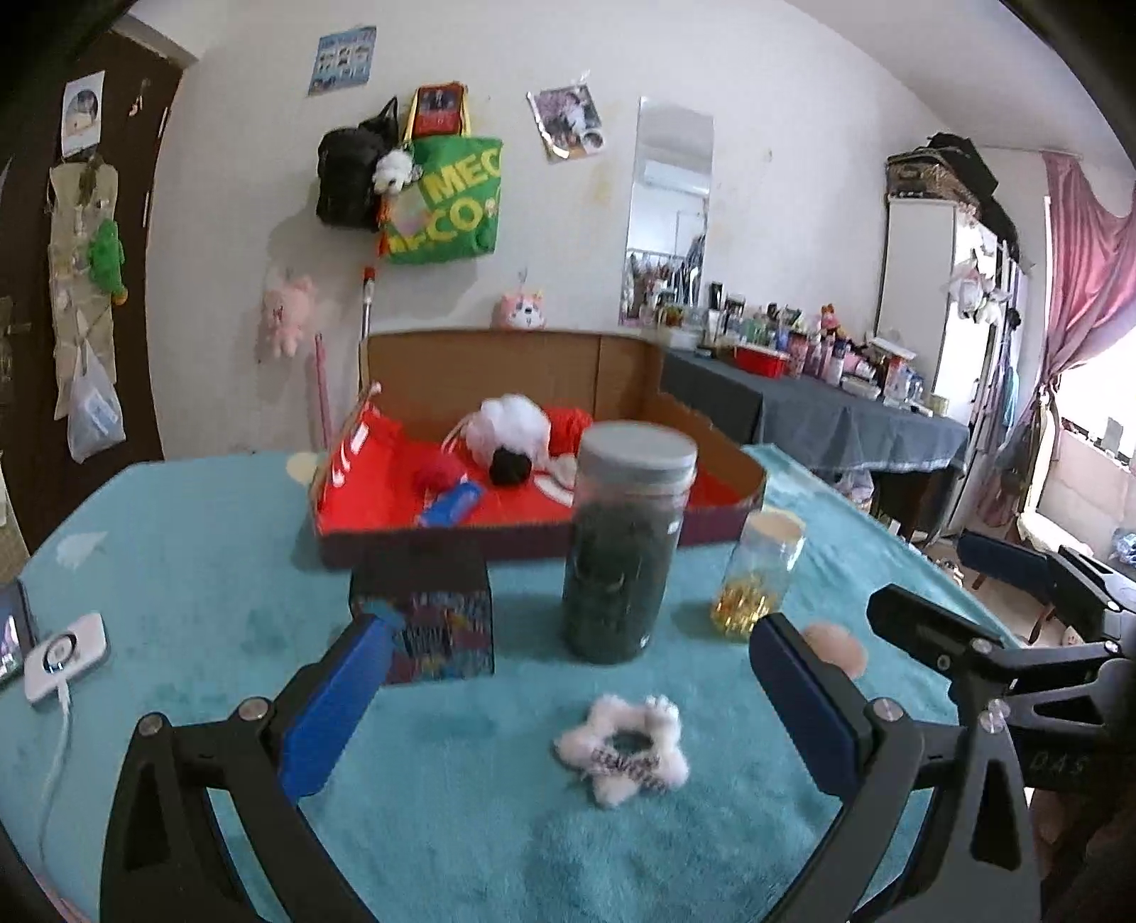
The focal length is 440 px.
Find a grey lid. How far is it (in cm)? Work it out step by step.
Location: (617, 453)
Opposite edges: (579, 446), (695, 461)
Apparent size = sqrt((695 - 579)^2 + (461 - 446)^2) = 117 px
Real size: about 5.4 cm
Depth = focal length * real size / apparent size = 440 * 5.4 / 117 = 20.3 cm
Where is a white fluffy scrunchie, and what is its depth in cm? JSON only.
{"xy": [660, 767], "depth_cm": 16.4}
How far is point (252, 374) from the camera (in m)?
1.152
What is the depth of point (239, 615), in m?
0.225
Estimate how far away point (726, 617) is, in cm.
26.5
